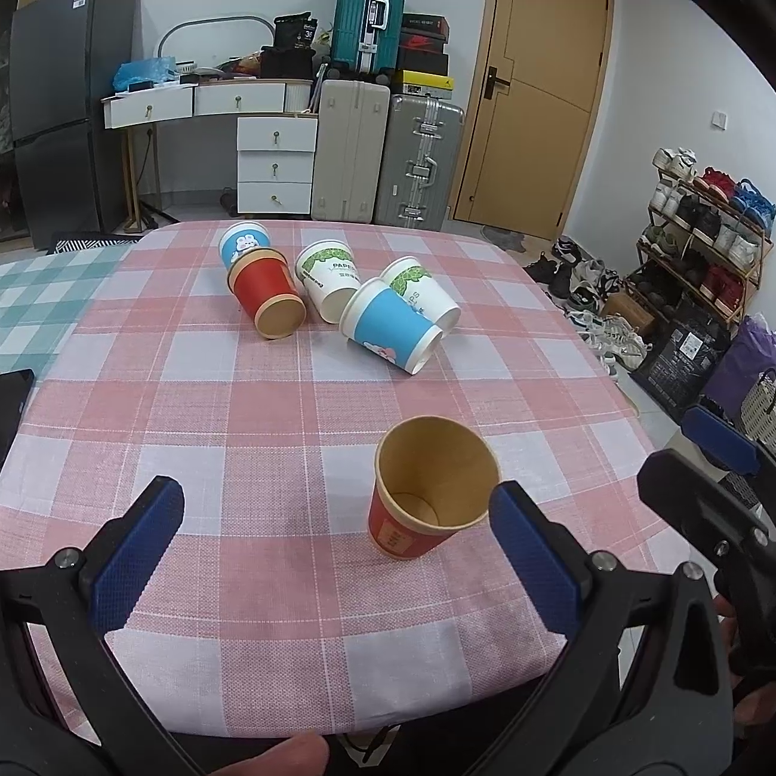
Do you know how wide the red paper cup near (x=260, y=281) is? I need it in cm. 5.7 centimetres.
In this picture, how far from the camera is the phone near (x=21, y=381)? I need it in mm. 386 millimetres.
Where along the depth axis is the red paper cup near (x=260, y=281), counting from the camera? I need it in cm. 35.9 centimetres.
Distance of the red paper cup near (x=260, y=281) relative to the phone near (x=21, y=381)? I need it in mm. 389 millimetres.
